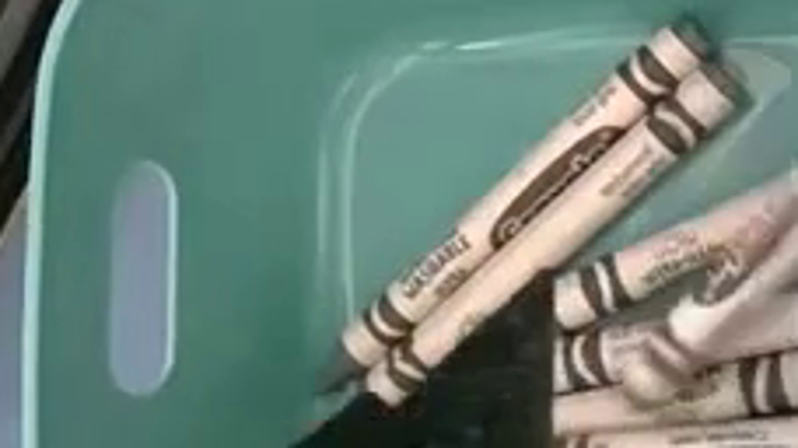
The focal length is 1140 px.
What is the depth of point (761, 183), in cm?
17.7
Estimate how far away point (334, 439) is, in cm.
6.7
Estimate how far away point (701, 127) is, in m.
0.178
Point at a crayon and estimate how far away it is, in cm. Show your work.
Pixel: (659, 64)
Edges: (341, 357), (699, 28)
Size in pixels = sqrt((699 - 341)^2 + (357 - 28)^2) = 486 px
Physical size: about 8.2 cm
Distance from the camera = focal length * physical size / size in pixels = 1140 * 8.2 / 486 = 19.2 cm
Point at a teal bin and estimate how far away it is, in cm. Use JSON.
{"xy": [341, 26], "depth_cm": 18.6}
